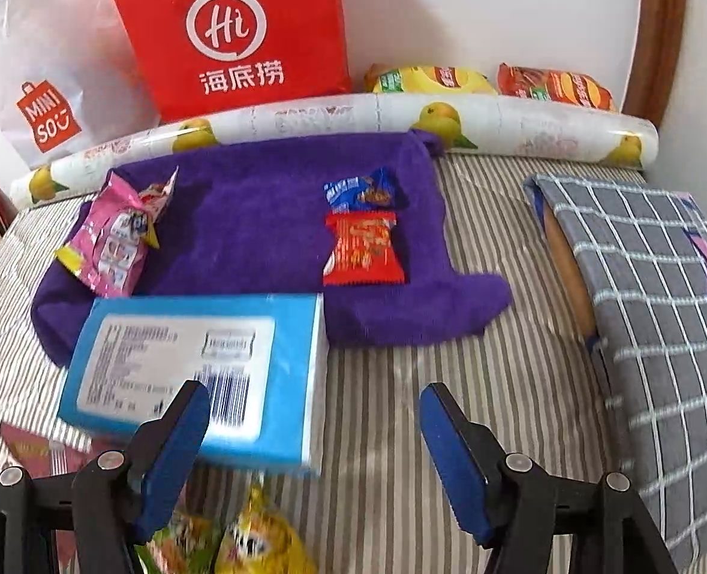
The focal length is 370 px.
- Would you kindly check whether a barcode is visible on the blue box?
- Yes, a barcode is visible.
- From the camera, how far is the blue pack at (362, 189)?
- about 309 mm
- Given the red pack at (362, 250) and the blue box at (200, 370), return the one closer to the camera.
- the blue box
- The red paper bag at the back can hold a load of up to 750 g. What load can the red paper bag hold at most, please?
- The red paper bag can hold up to 750 g.
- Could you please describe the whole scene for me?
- A two-fingered gripper is positioned over a striped surface with a purple cloth, a blue and white box and several colourful snack packets. A long roll with yellow bird pictures lies towards the back, with a red bag, a white bag and more packets behind it. A grey checked fabric is on the right.
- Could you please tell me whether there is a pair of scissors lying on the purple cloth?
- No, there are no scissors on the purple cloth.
